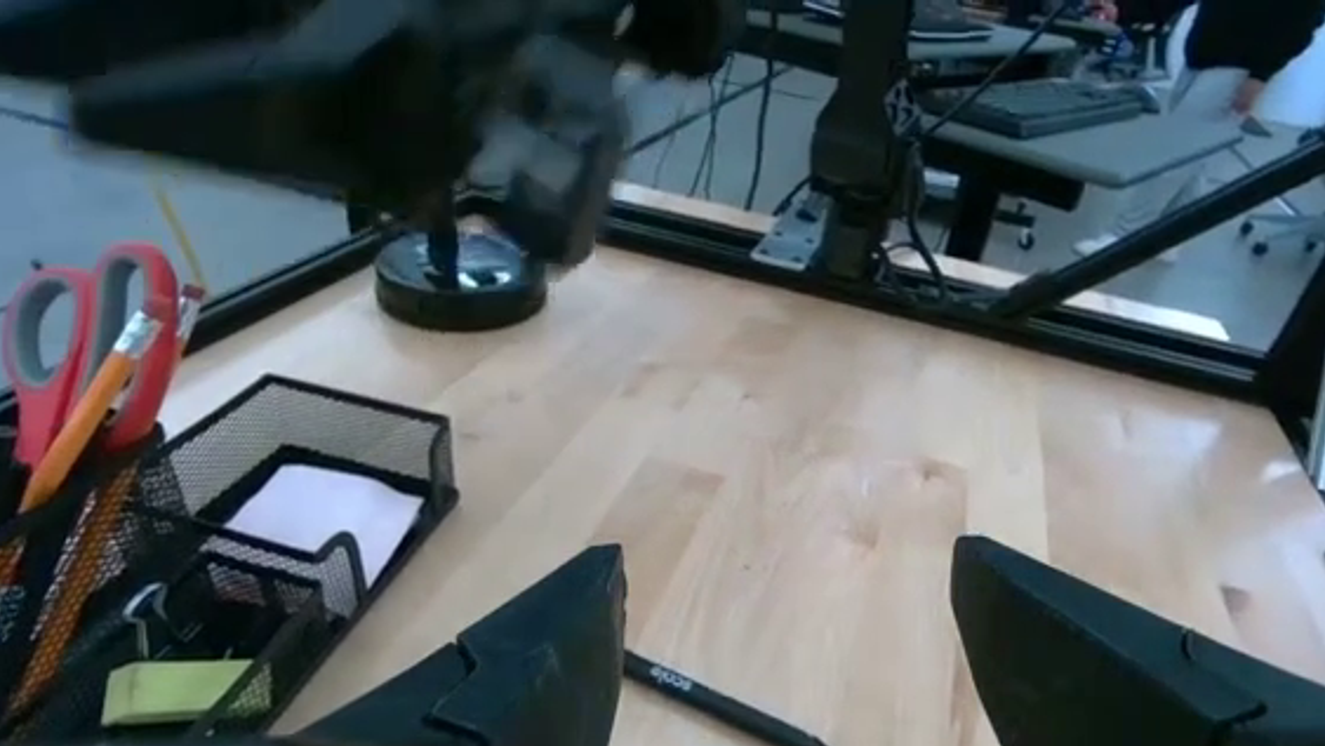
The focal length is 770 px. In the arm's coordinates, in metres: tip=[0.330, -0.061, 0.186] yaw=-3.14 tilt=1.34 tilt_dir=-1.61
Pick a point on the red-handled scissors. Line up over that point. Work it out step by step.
Red-handled scissors: at (45, 387)
Going straight down, the gripper lands: below the image
Gap right in the image: about -0.233 m
Gap up in the image: about 0.146 m
Image right, in the arm's axes = (cos(yaw), sin(yaw)) = (cos(-3.14), sin(-3.14)) = (-1.000, -0.002)
Image up, in the arm's axes = (-sin(yaw), cos(yaw)) = (0.002, -1.000)
Move = gap right * image right + gap up * image up = -0.233 * (-1.000, -0.002) + 0.146 * (0.002, -1.000) = (0.233, -0.146) m
Target = tip + move = (0.330, -0.061) + (0.233, -0.146) = (0.563, -0.207) m
Distance to move = sqrt(0.233^2 + (-0.146)^2) = 0.275 m
Lined up before moving (within 0.02 m)? 0.275 >= 0.02, so no
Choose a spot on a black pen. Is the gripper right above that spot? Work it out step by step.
Black pen: at (686, 690)
Going straight down, the gripper lands: below the image
Gap right in the image: about 0.007 m
Gap up in the image: about 0.124 m
Image right, in the arm's axes = (cos(yaw), sin(yaw)) = (cos(-3.14), sin(-3.14)) = (-1.000, -0.002)
Image up, in the arm's axes = (-sin(yaw), cos(yaw)) = (0.002, -1.000)
Move = gap right * image right + gap up * image up = 0.007 * (-1.000, -0.002) + 0.124 * (0.002, -1.000) = (-0.007, -0.124) m
Target = tip + move = (0.330, -0.061) + (-0.007, -0.124) = (0.323, -0.185) m
Distance to move = sqrt((-0.007)^2 + (-0.124)^2) = 0.124 m
Lined up (within 0.02 m)? 0.124 >= 0.02, so no
